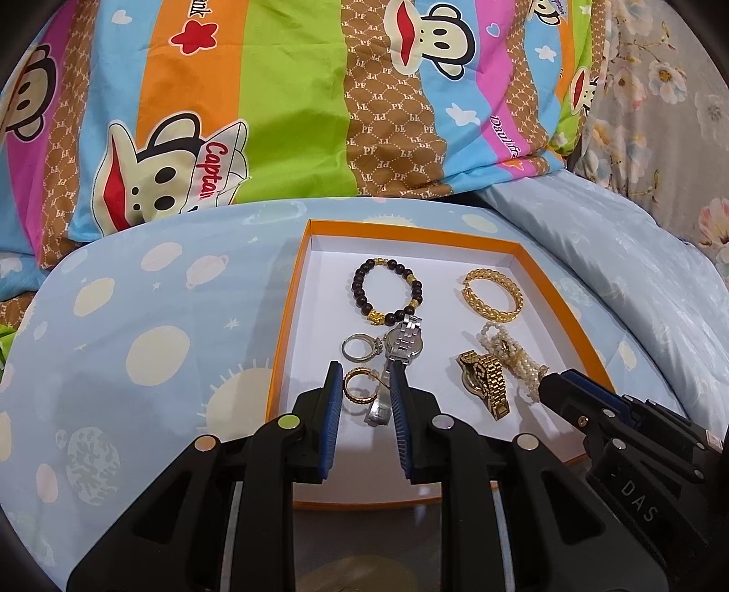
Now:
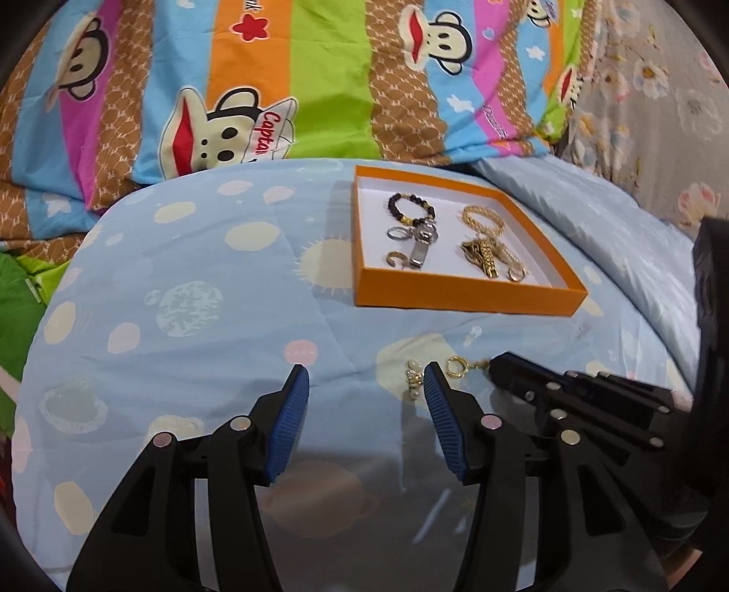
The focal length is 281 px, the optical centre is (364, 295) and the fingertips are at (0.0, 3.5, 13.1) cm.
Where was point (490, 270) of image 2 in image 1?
[498, 406]
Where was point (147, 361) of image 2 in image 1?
[68, 518]
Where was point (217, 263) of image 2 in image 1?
[112, 404]
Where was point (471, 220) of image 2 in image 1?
[476, 299]
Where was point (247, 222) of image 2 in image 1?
[156, 326]
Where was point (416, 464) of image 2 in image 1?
out of view
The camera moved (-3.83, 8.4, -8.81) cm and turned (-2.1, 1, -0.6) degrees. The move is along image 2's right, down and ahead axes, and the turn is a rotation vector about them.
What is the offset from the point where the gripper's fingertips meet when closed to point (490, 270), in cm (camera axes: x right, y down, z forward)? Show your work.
Match in image 1: (498, 406)
Lens distortion: too large to triangulate
Depth: about 23.3 cm
Right of the camera: about 11.4 cm
Down from the camera: about -2.3 cm
From the fingertips = (right, down, depth) - fingertips = (11.4, -2.3, 23.3) - (0.0, 3.5, 13.1) = (11.4, -5.8, 10.2) cm
Between the fingers? no
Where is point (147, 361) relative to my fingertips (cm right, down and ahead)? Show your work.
Match in image 1: (68, 518)
Lens distortion: too large to triangulate
Depth: about 12.8 cm
Right of the camera: about -13.0 cm
Down from the camera: about 4.0 cm
From the fingertips = (right, down, depth) - fingertips = (-13.0, 4.0, 12.8) - (0.0, 3.5, 13.1) = (-13.0, 0.5, -0.3) cm
Between the fingers? no
